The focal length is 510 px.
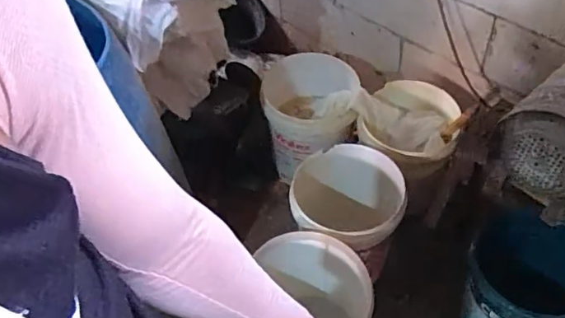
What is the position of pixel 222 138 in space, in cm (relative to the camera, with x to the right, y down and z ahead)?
(-19.7, -6.6, 178.7)

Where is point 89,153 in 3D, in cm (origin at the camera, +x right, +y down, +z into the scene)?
(-9.6, -0.2, 27.3)

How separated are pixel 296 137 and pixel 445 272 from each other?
23.26 inches

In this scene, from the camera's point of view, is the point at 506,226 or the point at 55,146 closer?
the point at 55,146

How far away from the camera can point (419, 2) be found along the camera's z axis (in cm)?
154.6

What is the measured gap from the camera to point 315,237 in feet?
4.194

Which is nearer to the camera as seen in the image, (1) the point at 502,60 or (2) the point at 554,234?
(2) the point at 554,234

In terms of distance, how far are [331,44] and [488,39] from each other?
67.7 centimetres

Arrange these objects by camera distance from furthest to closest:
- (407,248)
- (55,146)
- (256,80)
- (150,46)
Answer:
(256,80) → (407,248) → (150,46) → (55,146)

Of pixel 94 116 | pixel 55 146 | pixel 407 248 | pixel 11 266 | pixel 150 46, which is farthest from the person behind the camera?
pixel 407 248

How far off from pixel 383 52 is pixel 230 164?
66.9 cm

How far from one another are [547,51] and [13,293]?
4.541 ft

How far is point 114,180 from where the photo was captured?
30.1 centimetres

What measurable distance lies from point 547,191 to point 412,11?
31.71 inches

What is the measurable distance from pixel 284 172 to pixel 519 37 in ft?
2.776

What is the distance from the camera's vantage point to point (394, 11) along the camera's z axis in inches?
65.56

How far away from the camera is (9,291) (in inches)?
7.67

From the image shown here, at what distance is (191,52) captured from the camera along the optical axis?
1392 mm

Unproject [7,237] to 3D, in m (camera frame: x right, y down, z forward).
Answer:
(-0.096, 0.028, 0.193)

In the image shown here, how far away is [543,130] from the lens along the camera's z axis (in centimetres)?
90.6

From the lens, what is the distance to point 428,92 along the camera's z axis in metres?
1.578

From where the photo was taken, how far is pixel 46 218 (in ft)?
0.669

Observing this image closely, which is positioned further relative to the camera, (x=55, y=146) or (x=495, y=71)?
(x=495, y=71)
